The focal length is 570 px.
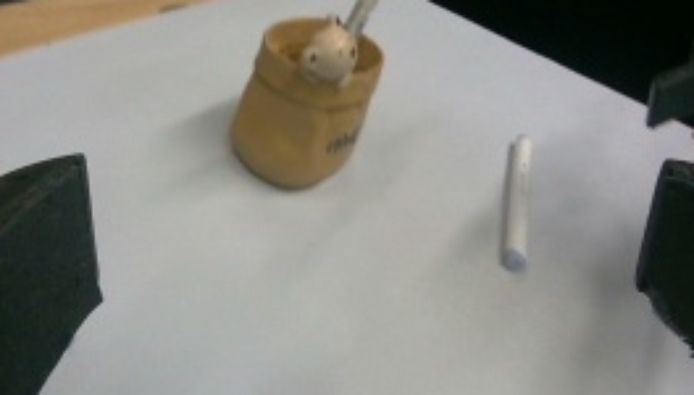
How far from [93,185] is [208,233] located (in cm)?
6.9

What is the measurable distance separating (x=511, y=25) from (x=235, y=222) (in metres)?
1.041

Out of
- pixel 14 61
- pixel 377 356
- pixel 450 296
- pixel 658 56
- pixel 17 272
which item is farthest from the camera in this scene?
pixel 658 56

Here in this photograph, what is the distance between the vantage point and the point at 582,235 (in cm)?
39.3

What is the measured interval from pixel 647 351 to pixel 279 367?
0.686 ft

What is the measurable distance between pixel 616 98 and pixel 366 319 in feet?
1.380

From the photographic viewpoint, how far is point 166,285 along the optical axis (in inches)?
10.61

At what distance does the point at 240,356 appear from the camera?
0.254 metres

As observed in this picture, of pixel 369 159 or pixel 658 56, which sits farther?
pixel 658 56

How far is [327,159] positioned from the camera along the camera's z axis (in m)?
0.338

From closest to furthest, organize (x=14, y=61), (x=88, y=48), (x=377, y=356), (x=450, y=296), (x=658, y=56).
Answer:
(x=377, y=356)
(x=450, y=296)
(x=14, y=61)
(x=88, y=48)
(x=658, y=56)

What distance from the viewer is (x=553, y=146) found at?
473 mm

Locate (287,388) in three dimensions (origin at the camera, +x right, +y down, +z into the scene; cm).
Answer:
(-2.6, 8.2, 25.0)

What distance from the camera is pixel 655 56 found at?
1.084 m

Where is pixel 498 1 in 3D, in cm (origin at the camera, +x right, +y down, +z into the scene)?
(31.7, -41.3, 119.5)

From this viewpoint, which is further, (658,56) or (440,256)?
(658,56)

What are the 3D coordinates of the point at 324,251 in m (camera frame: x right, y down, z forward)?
(-0.013, 0.029, 0.316)

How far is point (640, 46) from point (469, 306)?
973 mm

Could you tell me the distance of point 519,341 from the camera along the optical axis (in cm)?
30.8

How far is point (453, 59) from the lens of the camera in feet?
1.793

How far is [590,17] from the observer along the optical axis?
1109 mm

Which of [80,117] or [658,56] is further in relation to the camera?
[658,56]

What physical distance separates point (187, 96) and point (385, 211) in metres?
0.158
